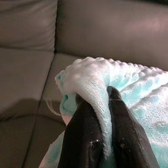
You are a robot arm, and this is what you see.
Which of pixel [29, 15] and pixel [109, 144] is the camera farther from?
pixel [29, 15]
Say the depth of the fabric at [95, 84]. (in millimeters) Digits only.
74
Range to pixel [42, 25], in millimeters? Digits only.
566
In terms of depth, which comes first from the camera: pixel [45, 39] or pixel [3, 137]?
pixel [3, 137]
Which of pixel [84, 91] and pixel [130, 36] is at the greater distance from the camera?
pixel [130, 36]
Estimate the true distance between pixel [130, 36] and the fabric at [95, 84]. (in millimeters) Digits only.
560
